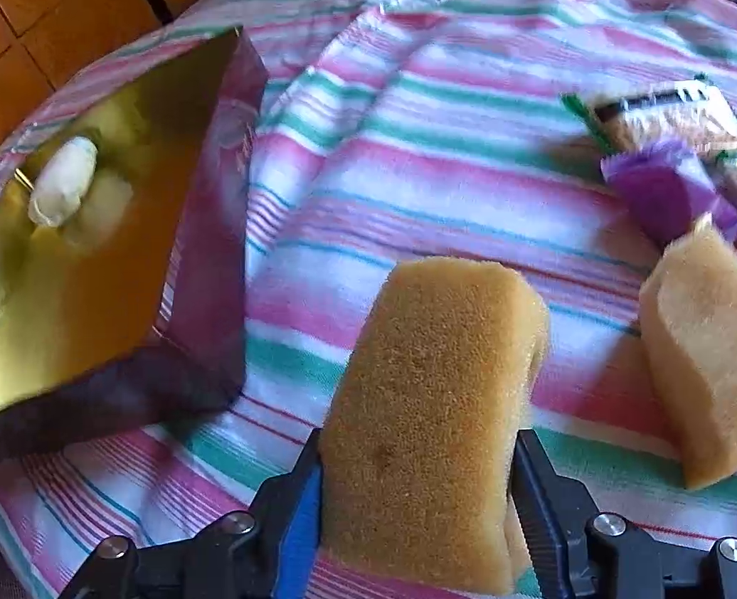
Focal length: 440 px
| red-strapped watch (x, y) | no red-strapped watch in view |
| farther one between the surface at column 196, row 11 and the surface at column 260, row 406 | the surface at column 196, row 11 |
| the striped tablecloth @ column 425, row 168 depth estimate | 21 centimeters |
